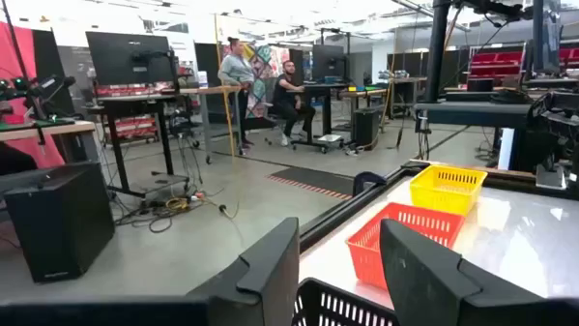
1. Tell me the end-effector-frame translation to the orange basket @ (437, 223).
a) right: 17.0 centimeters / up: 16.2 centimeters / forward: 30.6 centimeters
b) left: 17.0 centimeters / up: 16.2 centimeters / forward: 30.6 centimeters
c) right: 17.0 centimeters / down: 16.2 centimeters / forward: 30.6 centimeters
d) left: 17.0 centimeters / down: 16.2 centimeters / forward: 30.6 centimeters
c)
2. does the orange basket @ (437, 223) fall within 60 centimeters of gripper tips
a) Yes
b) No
a)
